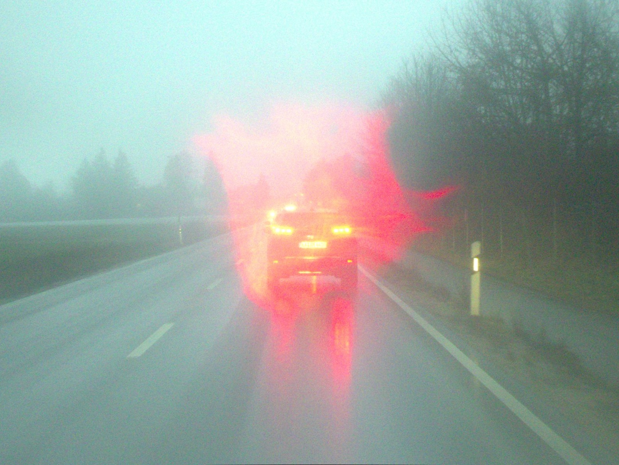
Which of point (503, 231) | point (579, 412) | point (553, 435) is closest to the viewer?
point (553, 435)

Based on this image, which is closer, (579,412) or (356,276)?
(579,412)

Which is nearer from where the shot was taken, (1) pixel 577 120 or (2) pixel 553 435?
(2) pixel 553 435

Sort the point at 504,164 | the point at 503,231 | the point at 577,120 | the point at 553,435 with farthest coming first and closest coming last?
the point at 504,164
the point at 577,120
the point at 503,231
the point at 553,435

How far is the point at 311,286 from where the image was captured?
24.6 m

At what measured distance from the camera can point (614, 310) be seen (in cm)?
2266

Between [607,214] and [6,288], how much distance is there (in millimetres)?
18643

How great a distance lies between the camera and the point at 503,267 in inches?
757

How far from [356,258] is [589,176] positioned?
19.2 metres

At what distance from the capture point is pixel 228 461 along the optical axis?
801 cm

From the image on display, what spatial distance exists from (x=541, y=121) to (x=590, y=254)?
51.6ft

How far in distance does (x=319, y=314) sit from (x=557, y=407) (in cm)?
1362

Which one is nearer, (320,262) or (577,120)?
(320,262)

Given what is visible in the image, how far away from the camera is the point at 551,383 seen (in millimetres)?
12591

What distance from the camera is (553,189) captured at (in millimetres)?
42923

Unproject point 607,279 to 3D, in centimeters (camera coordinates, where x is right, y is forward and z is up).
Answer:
(688, 3057, -109)

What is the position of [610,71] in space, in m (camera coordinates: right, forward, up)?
(9.76, 42.94, 5.17)

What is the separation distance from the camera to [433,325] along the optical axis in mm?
17668

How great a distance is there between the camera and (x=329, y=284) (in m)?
24.5

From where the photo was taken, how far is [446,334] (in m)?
16.1

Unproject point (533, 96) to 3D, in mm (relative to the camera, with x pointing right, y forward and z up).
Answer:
(8808, 52113, 5309)

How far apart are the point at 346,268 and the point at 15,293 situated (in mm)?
7218

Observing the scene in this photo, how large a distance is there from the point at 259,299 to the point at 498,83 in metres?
29.9
